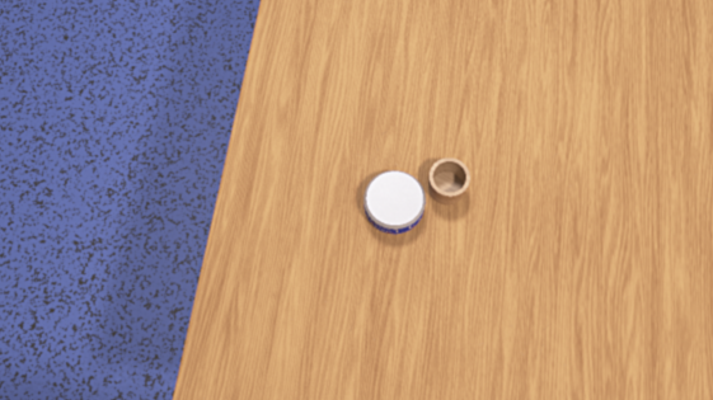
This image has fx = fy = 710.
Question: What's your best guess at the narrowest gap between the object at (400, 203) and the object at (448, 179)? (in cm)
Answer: 1.0 cm

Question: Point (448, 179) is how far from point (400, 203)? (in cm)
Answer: 8.9 cm

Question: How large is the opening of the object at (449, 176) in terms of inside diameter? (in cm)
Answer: 4.7 cm

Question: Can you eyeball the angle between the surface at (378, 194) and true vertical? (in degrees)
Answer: 90 degrees

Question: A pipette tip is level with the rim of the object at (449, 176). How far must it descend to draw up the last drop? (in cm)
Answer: 3.8 cm

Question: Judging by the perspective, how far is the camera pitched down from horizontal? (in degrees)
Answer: 71 degrees

